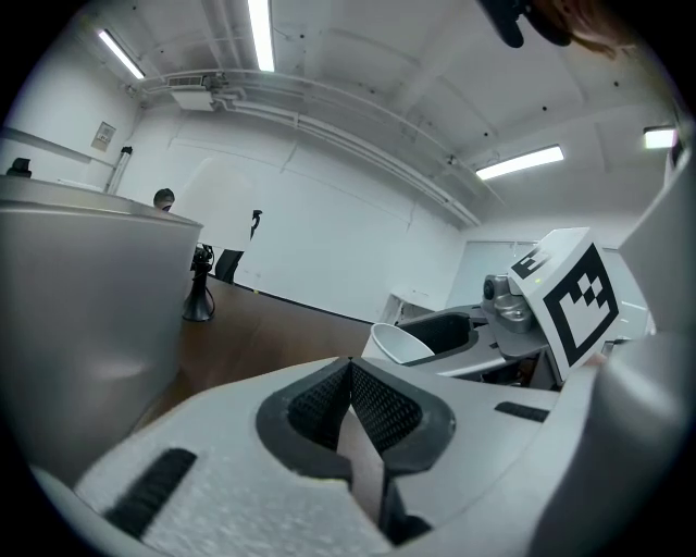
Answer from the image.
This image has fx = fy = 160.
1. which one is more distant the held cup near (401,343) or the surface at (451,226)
The surface at (451,226).
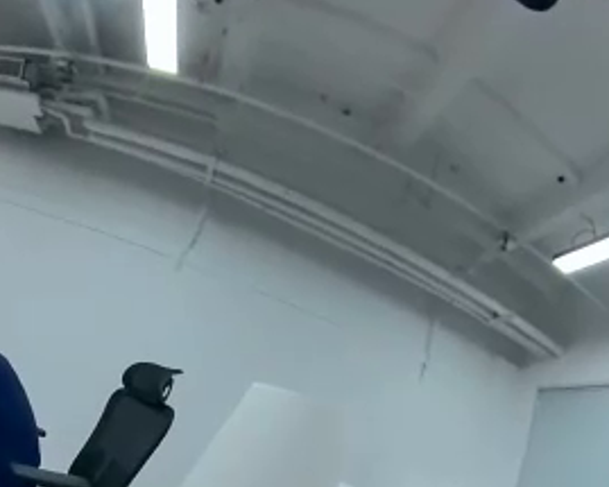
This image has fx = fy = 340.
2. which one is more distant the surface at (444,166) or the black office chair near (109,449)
The surface at (444,166).
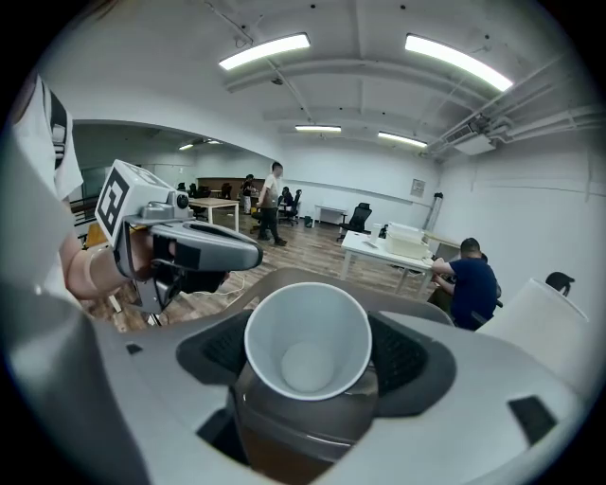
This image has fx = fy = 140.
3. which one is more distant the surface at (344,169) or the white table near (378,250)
The surface at (344,169).
